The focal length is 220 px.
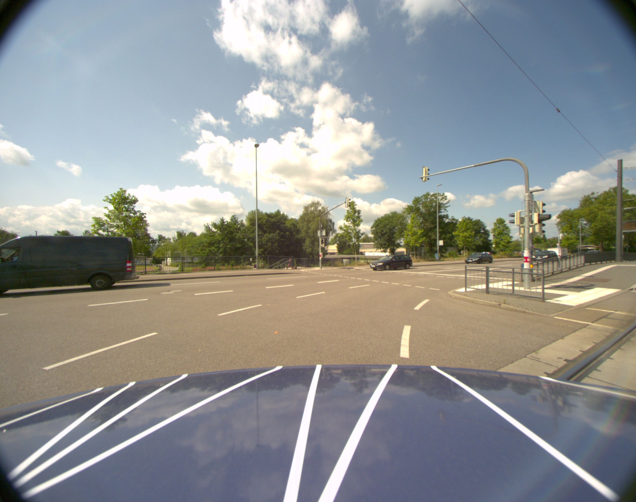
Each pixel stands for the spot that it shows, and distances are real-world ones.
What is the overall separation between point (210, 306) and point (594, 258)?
87.6ft

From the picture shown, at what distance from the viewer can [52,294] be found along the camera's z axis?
1051 cm

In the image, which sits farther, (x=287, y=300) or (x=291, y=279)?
(x=291, y=279)

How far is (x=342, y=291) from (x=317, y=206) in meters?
49.5

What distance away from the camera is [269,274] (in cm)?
1826

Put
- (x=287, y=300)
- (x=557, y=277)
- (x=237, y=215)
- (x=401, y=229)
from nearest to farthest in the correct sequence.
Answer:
(x=287, y=300)
(x=557, y=277)
(x=237, y=215)
(x=401, y=229)

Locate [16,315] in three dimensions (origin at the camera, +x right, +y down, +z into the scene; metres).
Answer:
(-8.85, 1.81, 6.52)

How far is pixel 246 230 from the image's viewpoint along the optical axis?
150 feet

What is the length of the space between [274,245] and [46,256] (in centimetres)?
4158

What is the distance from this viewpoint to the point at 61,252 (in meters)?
10.1

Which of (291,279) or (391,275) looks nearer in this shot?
(291,279)

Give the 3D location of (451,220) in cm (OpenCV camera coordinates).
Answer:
(3373, -835, 5708)

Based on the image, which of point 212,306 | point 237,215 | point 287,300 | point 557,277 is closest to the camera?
point 212,306

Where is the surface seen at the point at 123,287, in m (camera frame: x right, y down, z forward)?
(-10.93, 1.90, 12.49)

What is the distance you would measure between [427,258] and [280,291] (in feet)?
99.6

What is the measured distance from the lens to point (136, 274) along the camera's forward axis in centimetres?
1216

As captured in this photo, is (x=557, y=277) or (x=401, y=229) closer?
(x=557, y=277)

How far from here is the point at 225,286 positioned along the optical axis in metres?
12.3

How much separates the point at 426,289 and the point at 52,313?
44.2 feet

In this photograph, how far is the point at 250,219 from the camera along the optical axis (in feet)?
164

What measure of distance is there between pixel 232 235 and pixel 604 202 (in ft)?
322

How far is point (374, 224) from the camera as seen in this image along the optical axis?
66260mm

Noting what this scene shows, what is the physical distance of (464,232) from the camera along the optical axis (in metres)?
42.0
